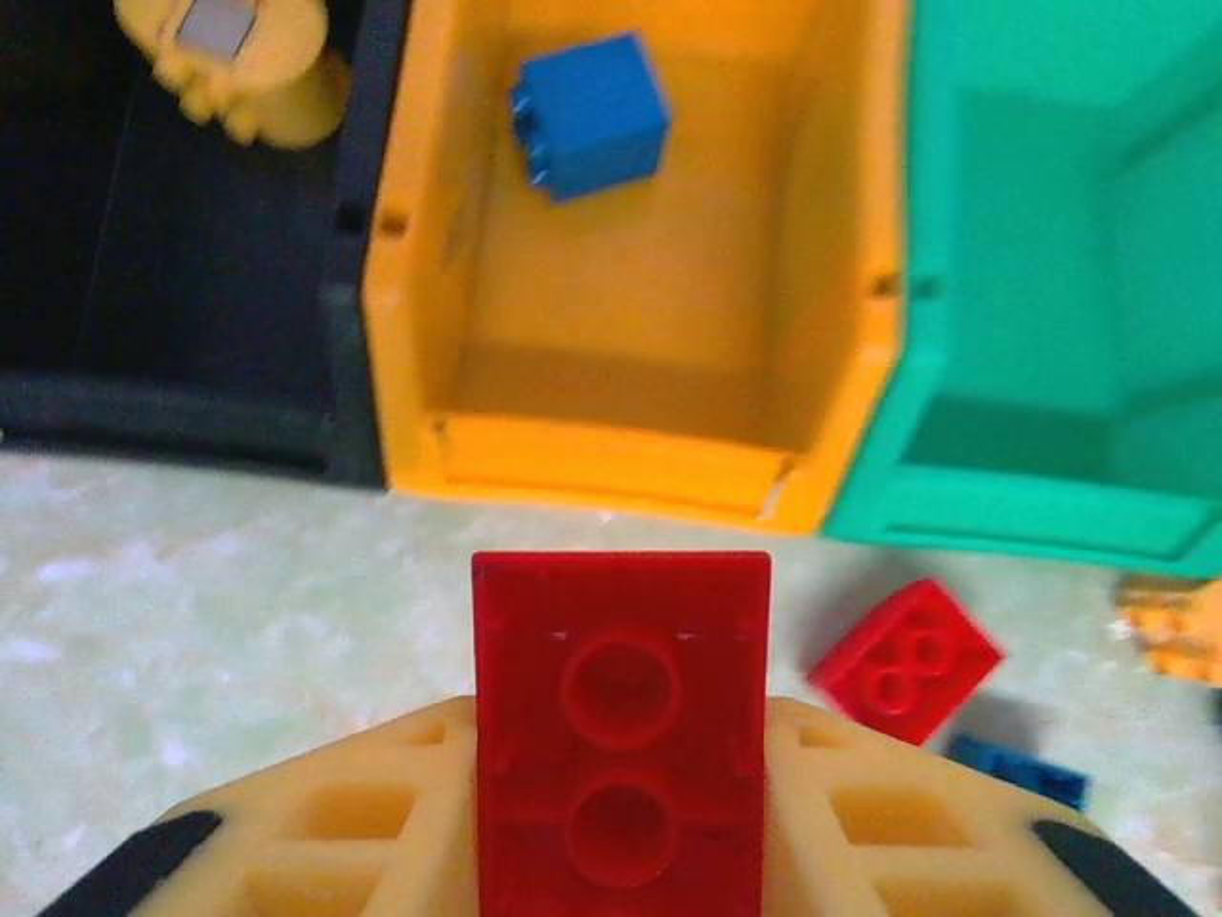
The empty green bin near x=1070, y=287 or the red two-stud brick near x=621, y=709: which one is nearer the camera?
The red two-stud brick is nearer.
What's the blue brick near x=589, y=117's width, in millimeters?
Roughly 45 mm.
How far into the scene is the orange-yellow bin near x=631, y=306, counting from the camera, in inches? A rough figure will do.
The camera is 10 in from the orange-yellow bin near x=631, y=306.
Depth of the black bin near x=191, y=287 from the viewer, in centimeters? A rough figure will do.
Roughly 24 cm from the viewpoint.
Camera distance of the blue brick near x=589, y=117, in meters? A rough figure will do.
About 0.22 m from the camera.
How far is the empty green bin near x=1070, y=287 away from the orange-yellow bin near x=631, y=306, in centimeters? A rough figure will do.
I'd say 15 cm.
